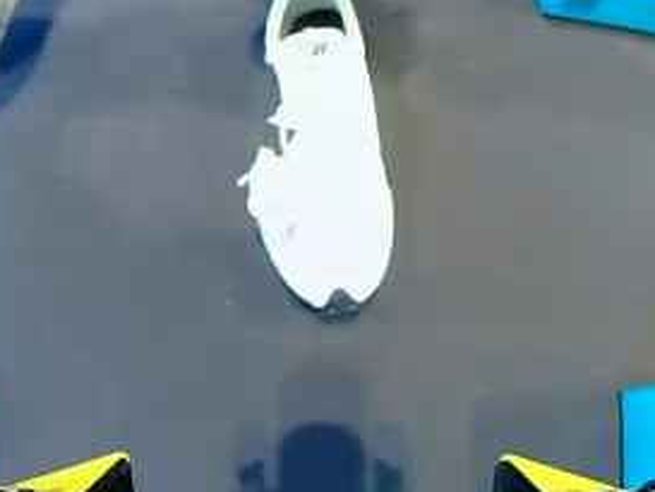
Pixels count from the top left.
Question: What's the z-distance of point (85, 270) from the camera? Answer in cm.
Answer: It's 41.3 cm away.

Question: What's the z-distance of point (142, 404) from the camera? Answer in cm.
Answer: It's 38.1 cm away.

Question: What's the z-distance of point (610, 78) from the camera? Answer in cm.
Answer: It's 47.6 cm away.

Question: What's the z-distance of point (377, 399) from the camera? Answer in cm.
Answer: It's 38.4 cm away.

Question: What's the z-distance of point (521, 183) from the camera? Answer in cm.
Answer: It's 43.7 cm away.

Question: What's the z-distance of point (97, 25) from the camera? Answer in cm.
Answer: It's 49.4 cm away.

